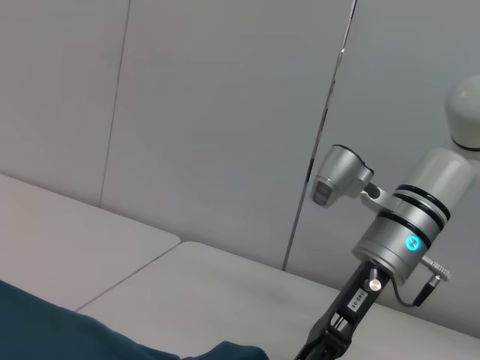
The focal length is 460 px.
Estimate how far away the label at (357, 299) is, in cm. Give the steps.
Real size ≈ 2.2 cm
Edge pixels: (351, 309), (364, 290)
Apparent size = √((364 - 351)² + (309 - 290)²) = 23 px
Distance = focal length × real size / apparent size = 460 × 2.2 / 23 = 44.0 cm
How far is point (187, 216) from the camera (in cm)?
86.5
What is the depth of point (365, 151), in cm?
75.0
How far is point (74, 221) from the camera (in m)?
0.818
